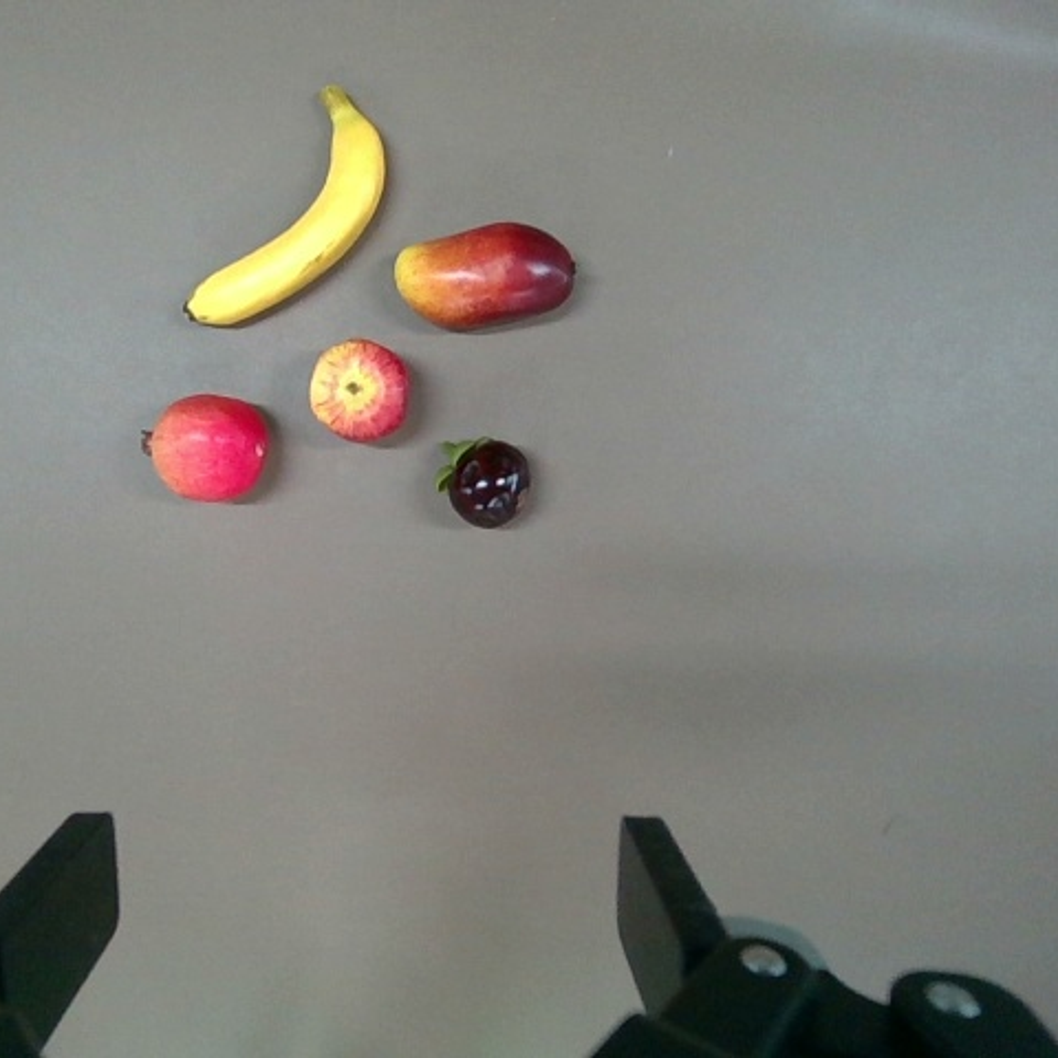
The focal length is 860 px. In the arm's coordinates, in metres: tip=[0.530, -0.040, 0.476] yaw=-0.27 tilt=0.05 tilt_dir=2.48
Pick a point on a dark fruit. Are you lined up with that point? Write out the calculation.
Dark fruit: pixel (486, 479)
Spot straight below the gripper: (437, 576)
Offset right in the image ≈ 0.036 m
Offset up in the image ≈ 0.072 m
Image right, in the arm's axes = (cos(yaw), sin(yaw)) = (cos(-0.27), sin(-0.27)) = (0.964, -0.267)
Image up, in the arm's axes = (-sin(yaw), cos(yaw)) = (0.267, 0.964)
Move = offset right · image right + offset up · image up = 0.036 · (0.964, -0.267) + 0.072 · (0.267, 0.964) = (0.054, 0.060) m
New position = tip + move = (0.530, -0.040) + (0.054, 0.060) = (0.584, 0.020) m
Length of the move = √(0.054² + 0.060²) = 0.081 m
Lined up (within 0.02 m)? 0.081 ≥ 0.02, so no
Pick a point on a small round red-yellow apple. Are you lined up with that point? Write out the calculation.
Small round red-yellow apple: pixel (358, 375)
Spot straight below the gripper: (437, 576)
Offset right in the image ≈ -0.048 m
Offset up in the image ≈ 0.143 m
Image right, in the arm's axes = (cos(yaw), sin(yaw)) = (cos(-0.27), sin(-0.27)) = (0.964, -0.267)
Image up, in the arm's axes = (-sin(yaw), cos(yaw)) = (0.267, 0.964)
Move = offset right · image right + offset up · image up = -0.048 · (0.964, -0.267) + 0.143 · (0.267, 0.964) = (-0.008, 0.151) m
New position = tip + move = (0.530, -0.040) + (-0.008, 0.151) = (0.522, 0.111) m
Length of the move = √((-0.008)² + 0.151²) = 0.151 m
Lined up (within 0.02 m)? 0.151 ≥ 0.02, so no
